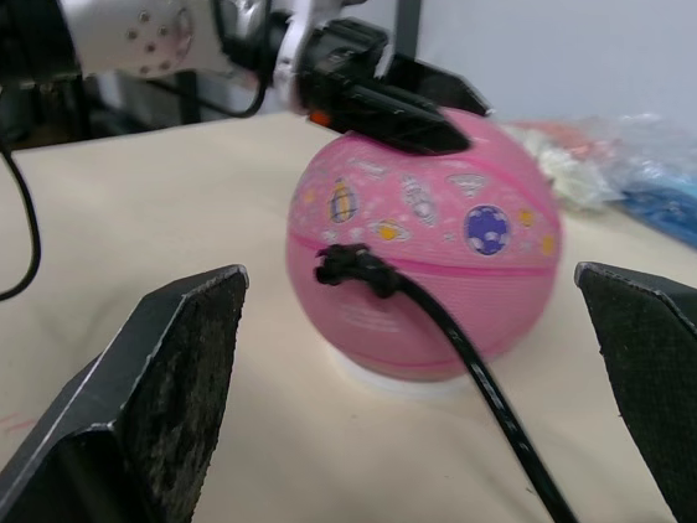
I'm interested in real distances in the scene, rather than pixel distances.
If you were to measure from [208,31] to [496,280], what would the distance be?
8.74 inches

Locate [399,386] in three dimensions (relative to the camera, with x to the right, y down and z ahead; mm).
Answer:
(33, 80, 316)

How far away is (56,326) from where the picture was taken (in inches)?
14.46

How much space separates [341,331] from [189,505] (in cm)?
20.0

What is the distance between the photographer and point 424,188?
0.784 ft

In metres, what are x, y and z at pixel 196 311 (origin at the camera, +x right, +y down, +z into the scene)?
(-0.023, 0.008, 0.076)

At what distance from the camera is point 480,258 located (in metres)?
0.24

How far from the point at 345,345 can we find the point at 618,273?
0.20 meters

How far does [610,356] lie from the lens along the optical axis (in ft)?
0.29

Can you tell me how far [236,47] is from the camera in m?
0.29

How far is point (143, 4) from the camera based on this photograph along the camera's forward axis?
0.26m

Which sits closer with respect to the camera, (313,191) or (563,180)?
(313,191)

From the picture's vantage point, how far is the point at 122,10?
0.26 meters

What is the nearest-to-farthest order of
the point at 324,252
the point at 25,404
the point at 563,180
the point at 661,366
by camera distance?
the point at 661,366, the point at 324,252, the point at 25,404, the point at 563,180

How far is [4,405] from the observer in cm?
30.3

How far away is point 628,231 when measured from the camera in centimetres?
52.6

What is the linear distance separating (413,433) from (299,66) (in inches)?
8.71

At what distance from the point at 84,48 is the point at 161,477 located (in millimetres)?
267

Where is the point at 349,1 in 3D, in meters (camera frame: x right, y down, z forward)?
(0.000, -0.155, 0.283)

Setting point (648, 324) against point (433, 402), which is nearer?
point (648, 324)

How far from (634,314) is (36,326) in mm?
403

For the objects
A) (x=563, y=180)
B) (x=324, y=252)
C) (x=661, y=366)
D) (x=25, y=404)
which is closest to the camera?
(x=661, y=366)
